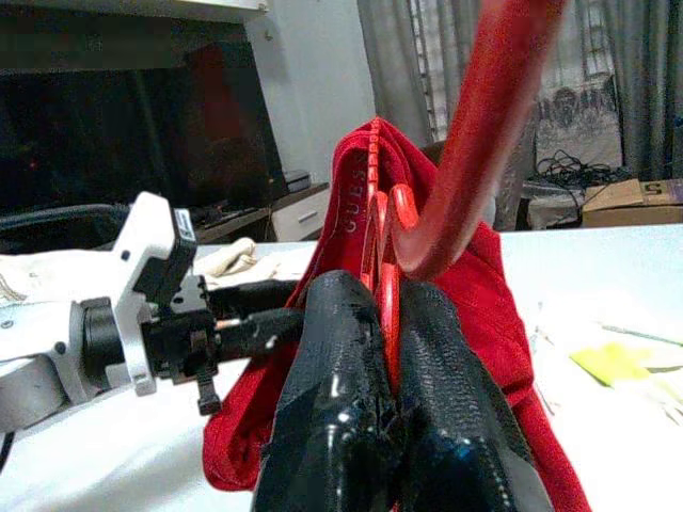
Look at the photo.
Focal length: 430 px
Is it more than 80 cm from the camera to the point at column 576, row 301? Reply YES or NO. NO
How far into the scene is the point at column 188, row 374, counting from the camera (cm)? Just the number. 25.5
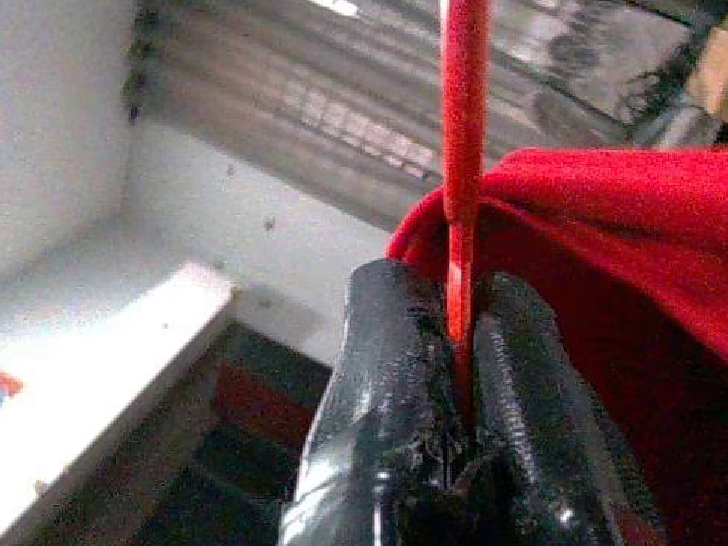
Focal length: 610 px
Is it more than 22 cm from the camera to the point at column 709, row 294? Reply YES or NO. NO
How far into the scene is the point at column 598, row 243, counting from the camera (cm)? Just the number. 9.7
